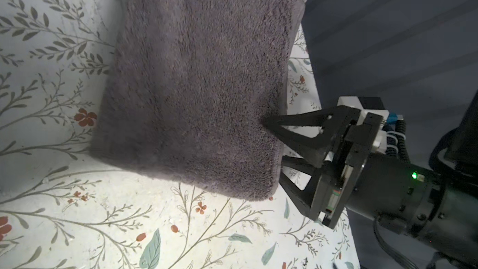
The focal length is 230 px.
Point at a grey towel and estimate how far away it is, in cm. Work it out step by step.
Pixel: (199, 76)
Endpoints: (118, 41), (286, 83)
Span in pixels = √((286 − 118)² + (83 − 41)²) = 173 px
True span ≈ 18.0 cm
Depth = focal length × true span ÷ span in pixels = 230 × 18.0 ÷ 173 = 23.9 cm
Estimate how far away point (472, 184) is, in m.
0.174
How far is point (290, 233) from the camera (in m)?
0.310
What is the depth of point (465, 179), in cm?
17.7
